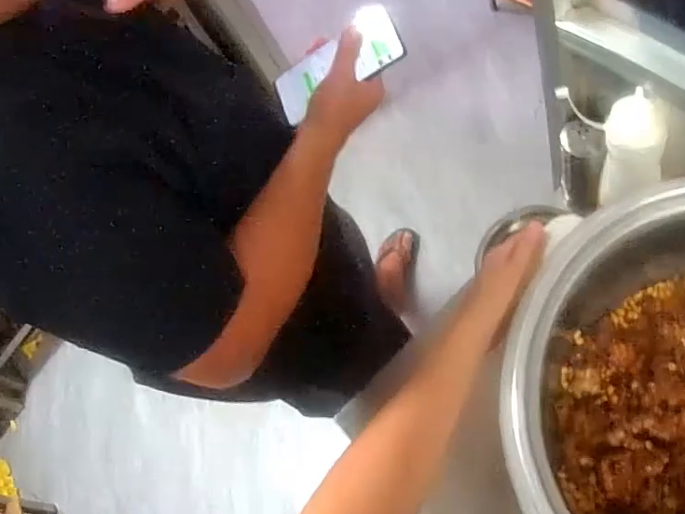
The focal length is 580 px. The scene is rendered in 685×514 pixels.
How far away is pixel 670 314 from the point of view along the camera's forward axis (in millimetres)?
498

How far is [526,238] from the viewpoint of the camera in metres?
0.49

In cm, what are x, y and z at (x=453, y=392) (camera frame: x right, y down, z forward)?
(8.3, 10.0, 41.4)

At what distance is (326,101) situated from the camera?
1.866ft

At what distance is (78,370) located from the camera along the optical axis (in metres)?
1.93

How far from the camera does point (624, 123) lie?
53.3 centimetres

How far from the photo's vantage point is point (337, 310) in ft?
2.86

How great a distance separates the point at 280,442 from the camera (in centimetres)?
159.1

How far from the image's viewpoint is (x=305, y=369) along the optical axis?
2.686 ft

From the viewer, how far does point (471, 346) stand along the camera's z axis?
0.44 metres
